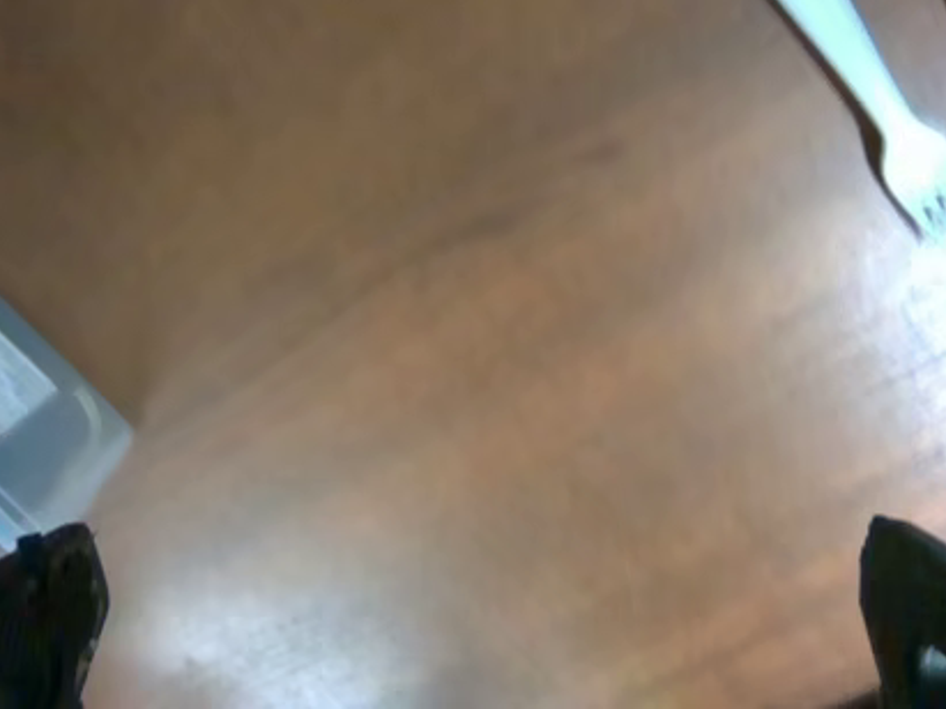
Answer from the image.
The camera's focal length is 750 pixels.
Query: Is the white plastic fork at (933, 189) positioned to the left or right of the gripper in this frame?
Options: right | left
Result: right
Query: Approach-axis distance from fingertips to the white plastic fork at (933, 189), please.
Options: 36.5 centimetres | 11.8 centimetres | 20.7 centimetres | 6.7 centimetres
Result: 20.7 centimetres
